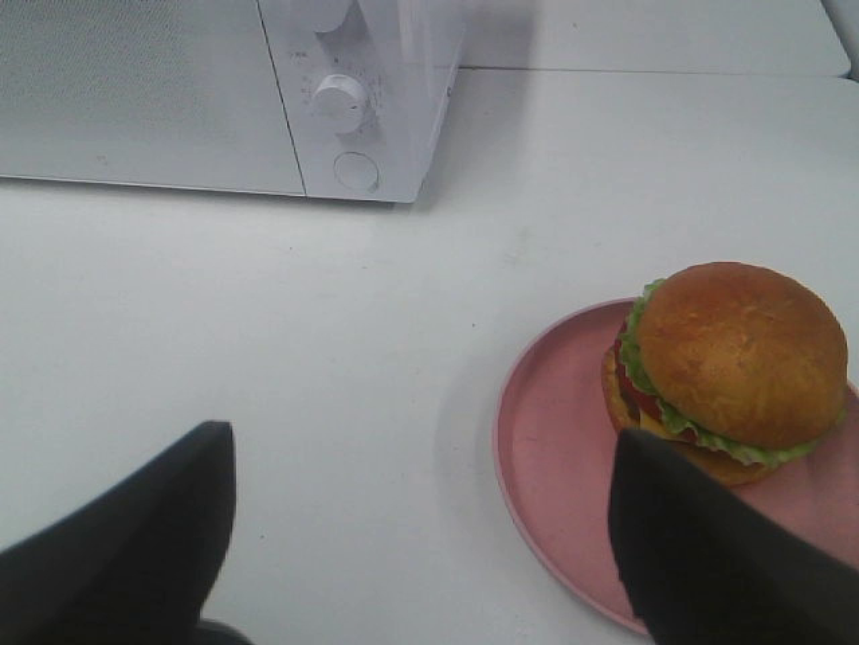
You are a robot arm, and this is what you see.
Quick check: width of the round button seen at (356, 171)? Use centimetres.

Approximately 3.5 cm.

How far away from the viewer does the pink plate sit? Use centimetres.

Approximately 40.2 cm.

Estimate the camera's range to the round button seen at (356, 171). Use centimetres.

Approximately 52.0 cm.

